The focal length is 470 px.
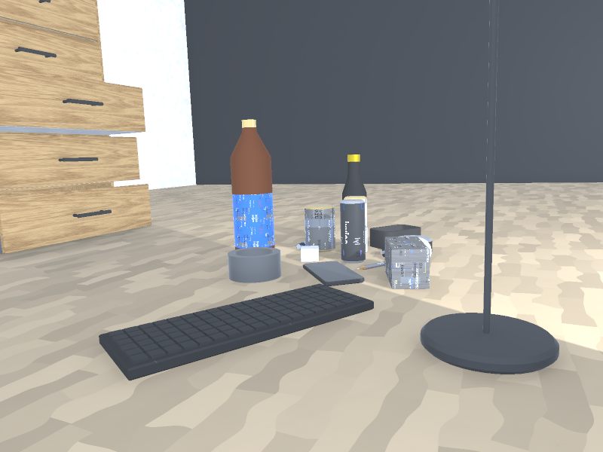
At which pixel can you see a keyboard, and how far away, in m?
(225, 328), 0.592 m

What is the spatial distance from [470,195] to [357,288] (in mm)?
1852

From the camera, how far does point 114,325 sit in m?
0.667

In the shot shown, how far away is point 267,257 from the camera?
874 millimetres

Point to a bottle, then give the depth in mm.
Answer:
(252,190), 977 mm

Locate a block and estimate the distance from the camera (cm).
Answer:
[309, 253], 103.0 cm

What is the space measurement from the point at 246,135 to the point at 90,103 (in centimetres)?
61.6

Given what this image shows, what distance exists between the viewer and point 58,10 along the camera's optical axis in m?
1.467

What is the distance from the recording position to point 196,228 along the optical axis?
1598 millimetres

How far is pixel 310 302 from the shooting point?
0.688 m

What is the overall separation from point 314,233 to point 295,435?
2.465 feet

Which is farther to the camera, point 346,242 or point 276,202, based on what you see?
point 276,202

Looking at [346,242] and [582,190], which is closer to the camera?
[346,242]

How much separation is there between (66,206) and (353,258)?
848 millimetres

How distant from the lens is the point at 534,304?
0.696 metres

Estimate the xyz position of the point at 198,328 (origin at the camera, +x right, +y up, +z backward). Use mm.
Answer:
(-131, -131, -597)

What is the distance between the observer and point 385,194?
2691 mm

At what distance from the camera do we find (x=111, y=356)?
550mm

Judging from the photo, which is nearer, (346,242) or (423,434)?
(423,434)

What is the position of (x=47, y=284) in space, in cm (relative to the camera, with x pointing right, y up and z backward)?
(-49.7, -11.4, -91.3)
